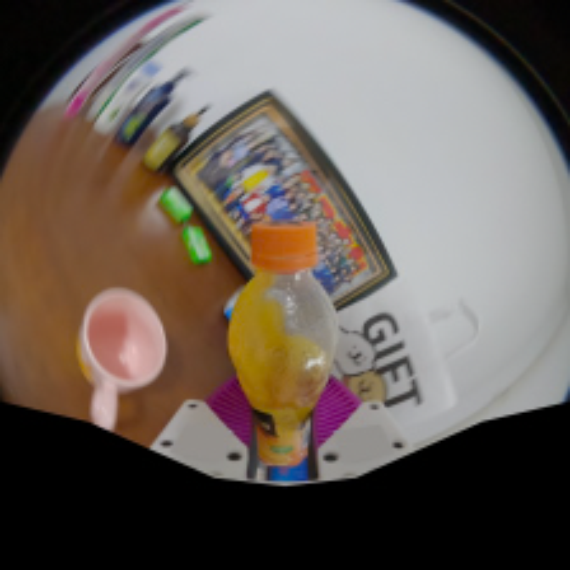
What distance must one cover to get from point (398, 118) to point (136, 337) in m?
0.76

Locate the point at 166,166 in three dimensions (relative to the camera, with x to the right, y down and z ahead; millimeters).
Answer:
(-319, -312, 467)

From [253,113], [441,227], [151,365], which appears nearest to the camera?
[151,365]

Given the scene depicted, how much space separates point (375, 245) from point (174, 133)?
1.904ft

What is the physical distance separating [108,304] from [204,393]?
0.21 meters

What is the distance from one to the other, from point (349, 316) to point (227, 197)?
1.368 feet

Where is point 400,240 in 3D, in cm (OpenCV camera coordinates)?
(33.8, -12.8, 58.7)

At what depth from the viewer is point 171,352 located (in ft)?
0.96

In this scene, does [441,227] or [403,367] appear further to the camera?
[441,227]

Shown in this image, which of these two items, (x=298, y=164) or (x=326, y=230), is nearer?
(x=298, y=164)

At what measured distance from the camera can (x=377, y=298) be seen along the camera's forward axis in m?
0.47

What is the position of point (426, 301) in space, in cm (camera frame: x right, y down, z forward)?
(47.9, 6.1, 65.2)

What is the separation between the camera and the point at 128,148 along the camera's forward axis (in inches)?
14.64

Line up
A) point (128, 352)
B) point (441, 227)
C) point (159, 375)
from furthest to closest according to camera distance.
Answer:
point (441, 227)
point (159, 375)
point (128, 352)

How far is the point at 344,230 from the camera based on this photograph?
55.7 centimetres

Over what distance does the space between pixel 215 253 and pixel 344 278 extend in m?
0.35

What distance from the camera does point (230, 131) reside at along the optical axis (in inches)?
17.89

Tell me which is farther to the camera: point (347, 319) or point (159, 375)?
point (347, 319)

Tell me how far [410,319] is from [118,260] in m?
0.55

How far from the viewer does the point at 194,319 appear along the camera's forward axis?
1.219ft

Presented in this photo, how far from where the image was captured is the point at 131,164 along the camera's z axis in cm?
37.1

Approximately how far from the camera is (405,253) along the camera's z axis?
60.0cm

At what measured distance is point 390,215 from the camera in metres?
0.56
